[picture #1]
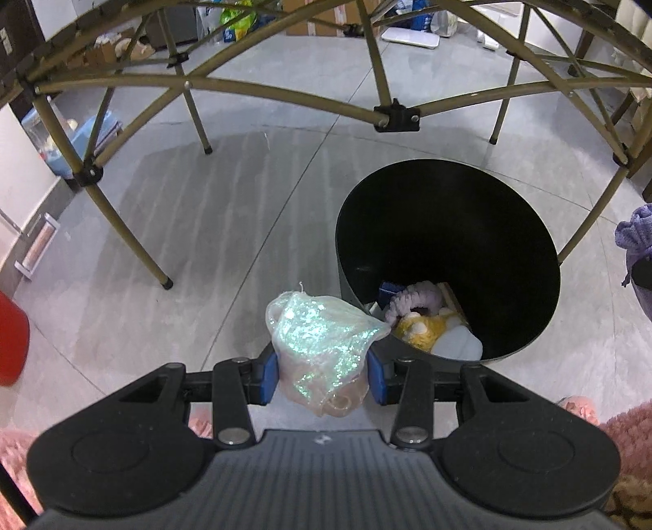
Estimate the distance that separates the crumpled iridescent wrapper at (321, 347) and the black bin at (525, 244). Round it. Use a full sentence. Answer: A string stretched from the crumpled iridescent wrapper at (321, 347) to the black bin at (525, 244) would measure 0.27 meters.
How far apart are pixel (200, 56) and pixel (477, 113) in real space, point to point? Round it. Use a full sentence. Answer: A straight line from pixel (200, 56) to pixel (477, 113) would be 1.51 meters long.
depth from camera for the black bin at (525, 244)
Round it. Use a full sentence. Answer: From the viewpoint of this photo, the black bin at (525, 244) is 0.28 meters away.
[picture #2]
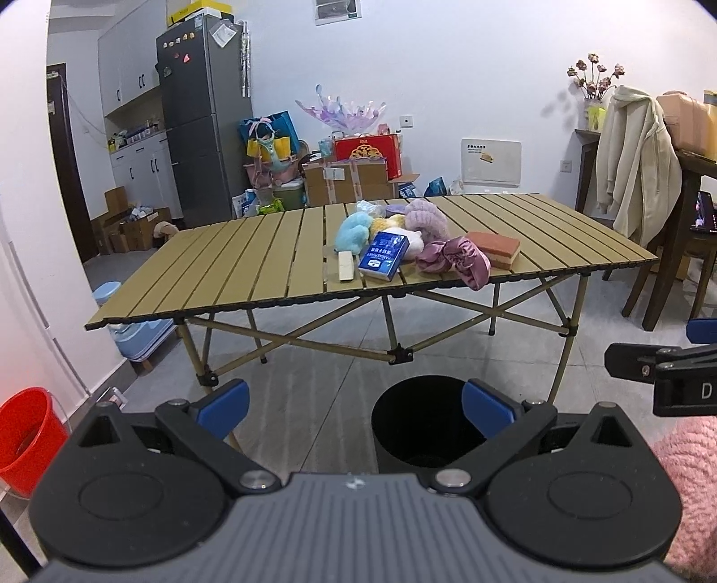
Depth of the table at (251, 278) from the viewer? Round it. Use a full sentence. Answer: In this image, the depth of the table at (251, 278) is roughly 0.57 meters.
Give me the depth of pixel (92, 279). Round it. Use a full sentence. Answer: Pixel (92, 279) lies at roughly 2.18 meters from the camera.
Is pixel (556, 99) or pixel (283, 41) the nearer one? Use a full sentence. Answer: Comparing pixel (556, 99) and pixel (283, 41), the smaller distance from the camera belongs to pixel (556, 99).
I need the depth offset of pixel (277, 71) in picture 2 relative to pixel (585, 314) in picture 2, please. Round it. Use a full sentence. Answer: Subtracting the depth of pixel (585, 314) in picture 2 from that of pixel (277, 71) in picture 2 gives 0.98 meters.
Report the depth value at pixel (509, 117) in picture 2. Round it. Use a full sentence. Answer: The estimated depth of pixel (509, 117) in picture 2 from the camera is 1.92 meters.
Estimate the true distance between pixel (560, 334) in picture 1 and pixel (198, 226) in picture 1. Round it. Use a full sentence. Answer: A string stretched from pixel (560, 334) in picture 1 to pixel (198, 226) in picture 1 would measure 0.80 meters.
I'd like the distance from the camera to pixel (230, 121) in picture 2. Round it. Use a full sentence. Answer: Pixel (230, 121) in picture 2 lies at roughly 2.12 meters from the camera.
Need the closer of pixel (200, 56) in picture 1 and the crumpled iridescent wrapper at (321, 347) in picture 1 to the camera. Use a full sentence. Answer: Measured from the camera, the closer of pixel (200, 56) in picture 1 and the crumpled iridescent wrapper at (321, 347) in picture 1 is the crumpled iridescent wrapper at (321, 347) in picture 1.
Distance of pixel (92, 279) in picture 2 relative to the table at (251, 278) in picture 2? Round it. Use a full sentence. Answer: Measured point to point, the table at (251, 278) in picture 2 and pixel (92, 279) in picture 2 are 2.60 meters apart.
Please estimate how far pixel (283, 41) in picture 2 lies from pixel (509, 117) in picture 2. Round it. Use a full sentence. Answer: distance from pixel (283, 41) in picture 2 to pixel (509, 117) in picture 2 is roughly 1.81 meters
